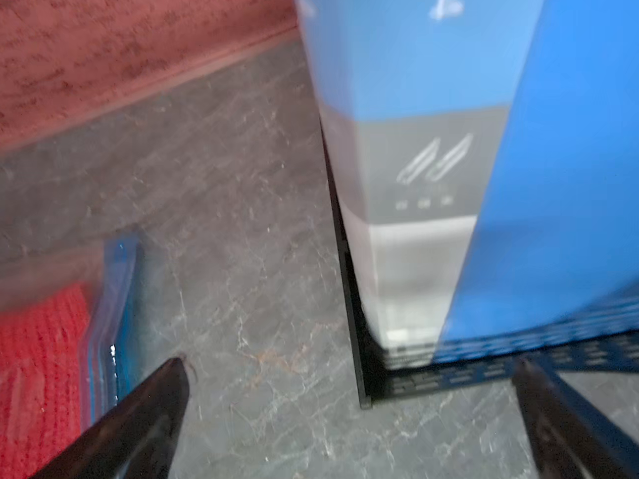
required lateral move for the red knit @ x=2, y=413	left
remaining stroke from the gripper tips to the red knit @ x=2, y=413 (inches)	3.6
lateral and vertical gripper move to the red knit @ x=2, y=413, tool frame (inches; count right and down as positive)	(-10.5, 6.5)
